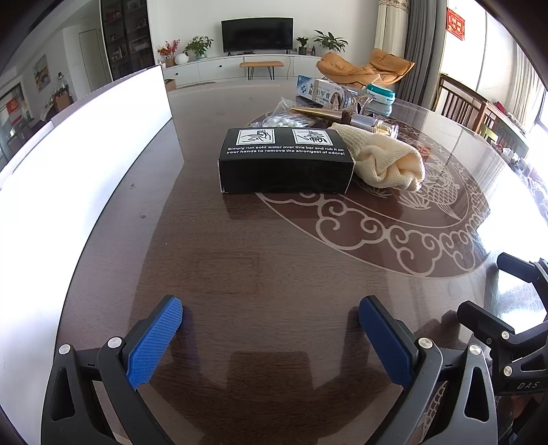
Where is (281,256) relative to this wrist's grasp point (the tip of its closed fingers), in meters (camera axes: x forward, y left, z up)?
(0.004, -0.009, 0.023)

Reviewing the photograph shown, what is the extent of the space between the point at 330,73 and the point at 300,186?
6.187ft

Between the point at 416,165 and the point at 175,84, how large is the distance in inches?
124.21

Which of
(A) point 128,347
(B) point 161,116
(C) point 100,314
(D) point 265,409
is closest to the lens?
(A) point 128,347

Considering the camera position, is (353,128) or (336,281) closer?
(336,281)

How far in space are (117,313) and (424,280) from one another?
21.6 centimetres

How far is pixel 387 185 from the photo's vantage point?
152mm

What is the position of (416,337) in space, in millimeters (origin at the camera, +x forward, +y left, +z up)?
(98, -93, -63)

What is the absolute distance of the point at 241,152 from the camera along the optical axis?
0.477 feet

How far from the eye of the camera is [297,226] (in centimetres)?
14.8

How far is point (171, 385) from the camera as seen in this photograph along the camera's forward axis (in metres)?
0.09

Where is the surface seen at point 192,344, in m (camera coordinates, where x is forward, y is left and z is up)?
(0.101, 0.042, -0.059)

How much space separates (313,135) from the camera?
16.2 cm

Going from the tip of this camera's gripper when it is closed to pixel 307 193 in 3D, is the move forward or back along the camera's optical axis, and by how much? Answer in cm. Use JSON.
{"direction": "forward", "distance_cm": 3.7}

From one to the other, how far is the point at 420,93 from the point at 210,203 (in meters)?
2.77

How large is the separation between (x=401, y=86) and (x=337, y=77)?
1.23m

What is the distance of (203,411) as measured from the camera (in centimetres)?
7.9

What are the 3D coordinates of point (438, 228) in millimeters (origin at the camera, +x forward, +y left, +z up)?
(148, -157, 9)

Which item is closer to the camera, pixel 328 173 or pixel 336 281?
pixel 336 281

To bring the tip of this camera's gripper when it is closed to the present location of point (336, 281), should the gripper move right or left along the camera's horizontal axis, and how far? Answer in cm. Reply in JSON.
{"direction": "right", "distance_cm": 4.2}

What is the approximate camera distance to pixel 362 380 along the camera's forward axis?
87 millimetres

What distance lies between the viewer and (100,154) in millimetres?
148

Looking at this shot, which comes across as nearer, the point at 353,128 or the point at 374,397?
the point at 374,397

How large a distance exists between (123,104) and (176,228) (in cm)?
17.6

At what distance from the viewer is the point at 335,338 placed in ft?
0.34

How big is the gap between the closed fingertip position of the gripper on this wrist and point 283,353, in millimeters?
42

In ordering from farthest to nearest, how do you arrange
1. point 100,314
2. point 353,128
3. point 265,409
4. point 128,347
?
point 353,128 > point 100,314 > point 265,409 > point 128,347
